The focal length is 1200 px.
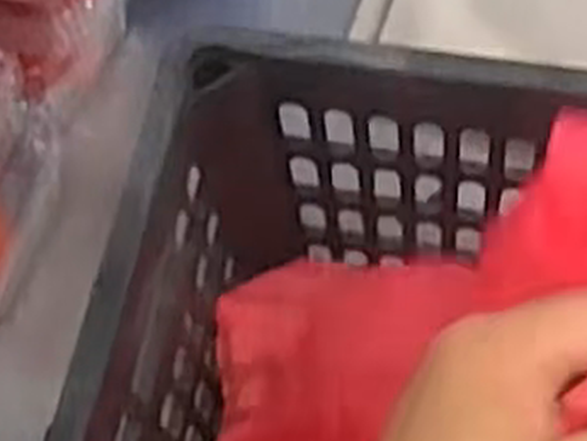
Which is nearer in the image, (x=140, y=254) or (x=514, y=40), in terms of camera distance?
(x=140, y=254)

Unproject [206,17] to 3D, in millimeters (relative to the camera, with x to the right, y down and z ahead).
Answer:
(-58, -135, 799)

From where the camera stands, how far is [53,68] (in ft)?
2.226

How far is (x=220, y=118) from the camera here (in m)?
0.494

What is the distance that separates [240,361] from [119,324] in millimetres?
114

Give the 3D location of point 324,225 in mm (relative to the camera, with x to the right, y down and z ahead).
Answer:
(15, 2, 587)

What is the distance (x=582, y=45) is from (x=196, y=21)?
256 millimetres

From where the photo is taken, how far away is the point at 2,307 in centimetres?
65.6

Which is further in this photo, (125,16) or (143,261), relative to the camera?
(125,16)

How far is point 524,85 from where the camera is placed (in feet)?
1.490

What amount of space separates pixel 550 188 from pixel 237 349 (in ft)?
0.713

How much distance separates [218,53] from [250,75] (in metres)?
0.015

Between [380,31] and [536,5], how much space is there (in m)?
0.095

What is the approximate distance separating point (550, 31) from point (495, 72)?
0.842ft

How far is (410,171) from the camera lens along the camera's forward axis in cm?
51.9

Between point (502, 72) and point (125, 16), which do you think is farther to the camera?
point (125, 16)

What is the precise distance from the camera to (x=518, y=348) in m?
0.286

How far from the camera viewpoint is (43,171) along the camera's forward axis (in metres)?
0.659

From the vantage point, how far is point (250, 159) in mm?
524

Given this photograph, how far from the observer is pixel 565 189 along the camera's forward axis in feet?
1.158

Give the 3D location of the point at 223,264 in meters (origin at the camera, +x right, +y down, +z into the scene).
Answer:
(-0.033, 0.021, 0.570)
